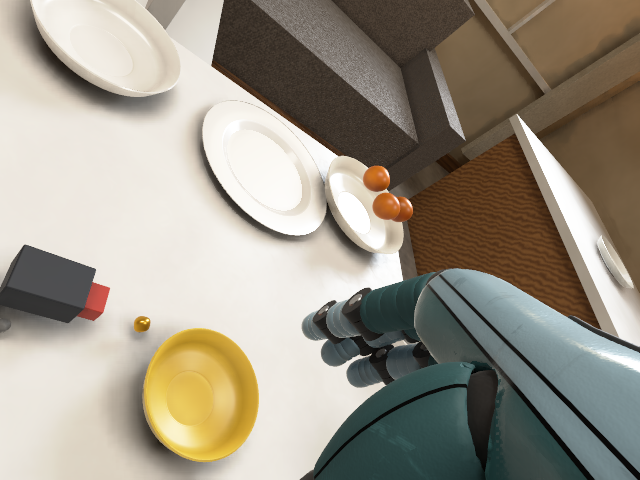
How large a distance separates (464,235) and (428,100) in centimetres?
80.7

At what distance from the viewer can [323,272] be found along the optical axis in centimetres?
87.8

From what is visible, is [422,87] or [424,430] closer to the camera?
[424,430]

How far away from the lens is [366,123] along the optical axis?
226.0 centimetres

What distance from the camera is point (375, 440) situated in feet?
0.253

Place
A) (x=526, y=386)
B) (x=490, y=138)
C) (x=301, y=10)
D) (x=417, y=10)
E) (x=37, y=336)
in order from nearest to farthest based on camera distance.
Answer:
(x=526, y=386)
(x=37, y=336)
(x=301, y=10)
(x=417, y=10)
(x=490, y=138)

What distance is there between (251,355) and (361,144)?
186.9 centimetres

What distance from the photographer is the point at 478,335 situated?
0.283 ft

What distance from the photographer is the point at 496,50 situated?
10.773 ft

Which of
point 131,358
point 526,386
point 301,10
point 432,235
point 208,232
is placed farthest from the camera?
point 432,235

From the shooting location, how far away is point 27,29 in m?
0.645

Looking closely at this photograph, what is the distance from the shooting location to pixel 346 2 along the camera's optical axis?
245.8 centimetres

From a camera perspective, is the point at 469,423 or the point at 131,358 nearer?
the point at 469,423

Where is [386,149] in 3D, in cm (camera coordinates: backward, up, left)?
(-240.7, 48.9, -36.0)

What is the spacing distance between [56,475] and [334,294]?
0.537 m

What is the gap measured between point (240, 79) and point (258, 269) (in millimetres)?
1523

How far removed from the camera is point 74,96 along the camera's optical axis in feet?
2.132

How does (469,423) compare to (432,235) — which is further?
(432,235)

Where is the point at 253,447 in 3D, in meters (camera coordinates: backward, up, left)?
(-0.595, -0.278, 0.089)

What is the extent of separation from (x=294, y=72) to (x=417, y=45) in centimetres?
104.9

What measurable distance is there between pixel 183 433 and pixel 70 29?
62.4 centimetres

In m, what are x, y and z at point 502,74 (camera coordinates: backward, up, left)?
(-3.448, 1.282, -1.414)

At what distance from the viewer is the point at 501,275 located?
7.729 ft
